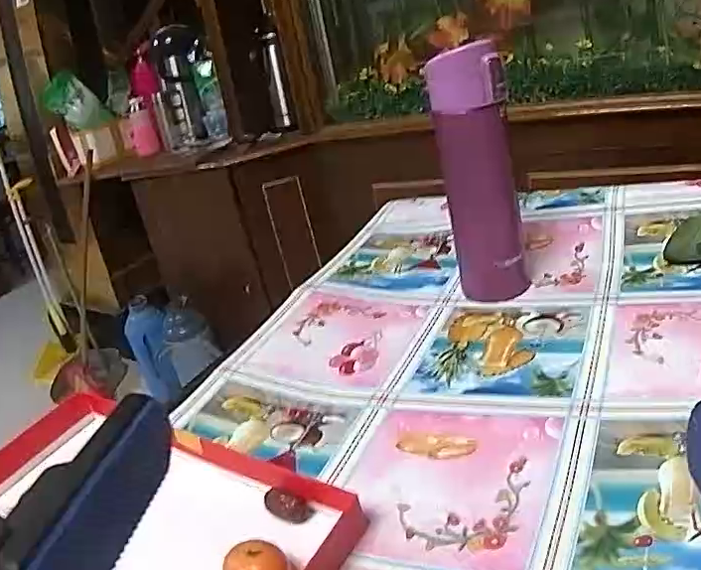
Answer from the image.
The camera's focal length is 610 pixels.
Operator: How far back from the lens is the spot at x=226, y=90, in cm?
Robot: 163.4 cm
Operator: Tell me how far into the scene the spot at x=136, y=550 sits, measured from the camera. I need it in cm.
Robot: 32.7 cm
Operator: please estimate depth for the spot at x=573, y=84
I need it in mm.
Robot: 1271 mm
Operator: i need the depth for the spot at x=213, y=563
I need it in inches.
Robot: 12.4 in
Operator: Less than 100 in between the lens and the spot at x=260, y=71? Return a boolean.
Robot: True
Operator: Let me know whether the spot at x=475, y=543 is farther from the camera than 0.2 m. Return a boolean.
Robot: True
